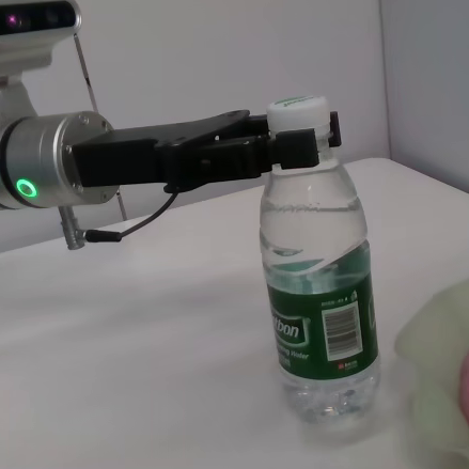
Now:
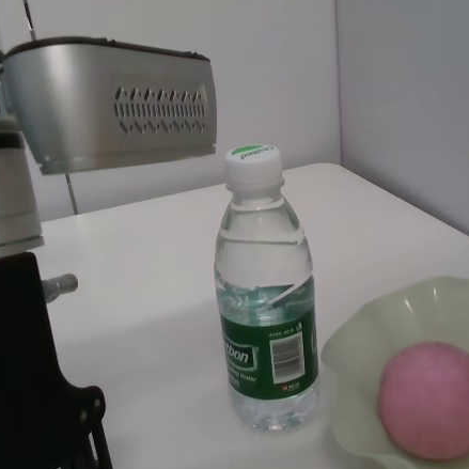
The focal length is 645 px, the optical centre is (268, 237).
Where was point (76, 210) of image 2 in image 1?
[125, 217]
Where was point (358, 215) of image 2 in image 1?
[414, 207]
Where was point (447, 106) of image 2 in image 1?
out of view
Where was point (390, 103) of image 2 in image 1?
[442, 90]
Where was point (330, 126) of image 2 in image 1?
[378, 120]
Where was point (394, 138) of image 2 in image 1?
[448, 126]
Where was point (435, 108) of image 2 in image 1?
out of view
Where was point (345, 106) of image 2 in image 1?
[393, 98]
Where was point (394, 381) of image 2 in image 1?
out of view
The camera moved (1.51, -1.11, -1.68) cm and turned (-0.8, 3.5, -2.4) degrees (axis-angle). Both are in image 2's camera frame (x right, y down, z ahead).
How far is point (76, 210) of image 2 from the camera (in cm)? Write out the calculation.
Same point in image 1: (125, 217)
Lens distortion: small
Corrected for the turn = (125, 217) rotated by (0.8, -3.5, 2.4) degrees = (84, 201)
Shift in y = 201 - 210 = -9 px, too small to triangulate
Depth by eye ≈ 81.5 cm
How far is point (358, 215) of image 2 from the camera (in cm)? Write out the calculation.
Same point in image 1: (414, 207)
Lens distortion: small
Corrected for the turn = (414, 207) rotated by (0.8, -3.5, 2.4) degrees = (374, 204)
Shift in x = 374 - 358 = 16 px
Pixels from centre = 374 - 268 = 106 px
Depth = (focal length · move right - pixels from centre · move ahead) / shift = (645 · 1.51 - 106 · (-1.68)) / 16 = (973.95 - (-178.08)) / 16 = 1152.03 / 16 = 72.0 cm
